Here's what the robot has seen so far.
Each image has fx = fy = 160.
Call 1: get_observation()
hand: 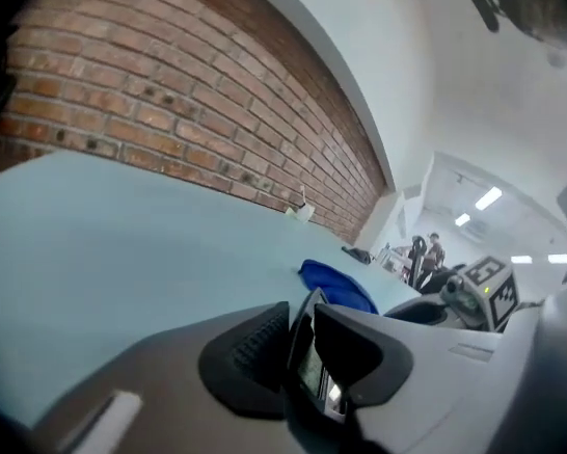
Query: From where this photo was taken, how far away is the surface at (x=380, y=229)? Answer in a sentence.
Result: The picture puts the surface at (x=380, y=229) at a depth of 62.9 in.
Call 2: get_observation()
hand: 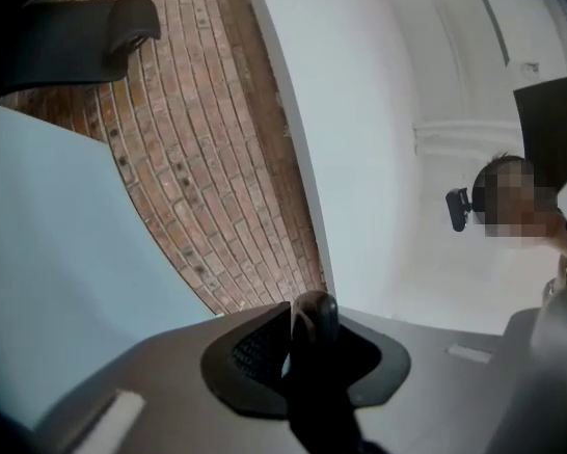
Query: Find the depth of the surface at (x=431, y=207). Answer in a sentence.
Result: The camera depth at the surface at (x=431, y=207) is 52.7 in.
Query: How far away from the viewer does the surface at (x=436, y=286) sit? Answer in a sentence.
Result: The range from the camera to the surface at (x=436, y=286) is 58.7 in.
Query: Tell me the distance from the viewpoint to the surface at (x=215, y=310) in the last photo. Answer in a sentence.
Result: Seen from the camera, the surface at (x=215, y=310) in the last photo lies at a depth of 28.0 in.
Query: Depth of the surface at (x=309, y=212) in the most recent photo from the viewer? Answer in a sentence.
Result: The range from the camera to the surface at (x=309, y=212) in the most recent photo is 31.4 in.
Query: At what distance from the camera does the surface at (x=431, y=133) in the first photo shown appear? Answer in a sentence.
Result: The surface at (x=431, y=133) in the first photo shown sits 49.1 in from the camera.
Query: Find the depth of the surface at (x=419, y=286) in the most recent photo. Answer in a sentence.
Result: Seen from the camera, the surface at (x=419, y=286) in the most recent photo lies at a depth of 66.2 in.
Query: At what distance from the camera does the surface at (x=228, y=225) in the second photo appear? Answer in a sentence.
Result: The camera sees the surface at (x=228, y=225) in the second photo at a depth of 25.6 in.
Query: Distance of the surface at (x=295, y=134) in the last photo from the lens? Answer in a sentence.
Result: The camera depth at the surface at (x=295, y=134) in the last photo is 23.7 in.
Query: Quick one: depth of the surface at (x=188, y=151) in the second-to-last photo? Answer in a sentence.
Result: The distance between the camera and the surface at (x=188, y=151) in the second-to-last photo comes out to 16.5 in.
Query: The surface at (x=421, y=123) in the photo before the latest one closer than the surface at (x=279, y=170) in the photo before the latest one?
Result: no
